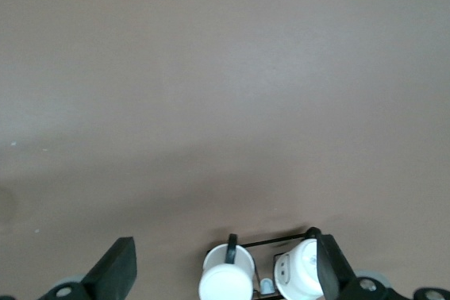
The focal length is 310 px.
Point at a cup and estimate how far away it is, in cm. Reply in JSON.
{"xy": [226, 288], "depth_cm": 50.3}
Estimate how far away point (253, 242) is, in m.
0.64
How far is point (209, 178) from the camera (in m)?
0.63
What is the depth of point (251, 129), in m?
0.62
